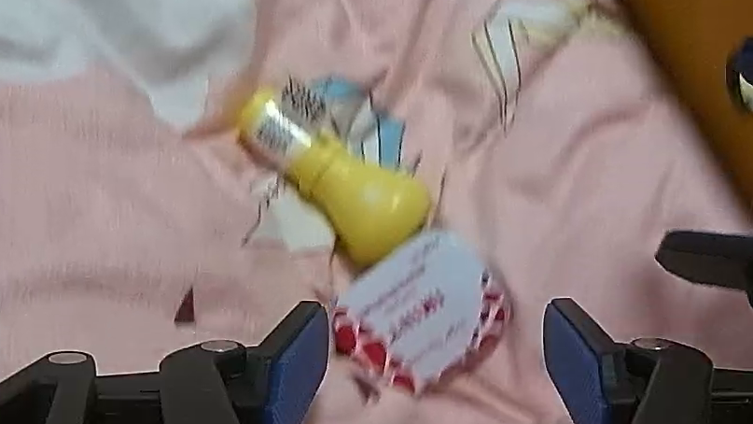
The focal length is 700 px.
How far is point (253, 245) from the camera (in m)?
0.233
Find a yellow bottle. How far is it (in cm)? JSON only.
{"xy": [374, 206], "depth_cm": 26.5}
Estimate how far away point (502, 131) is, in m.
0.295
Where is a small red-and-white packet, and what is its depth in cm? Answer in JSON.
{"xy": [431, 308], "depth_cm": 25.0}
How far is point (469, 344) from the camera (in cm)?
24.6
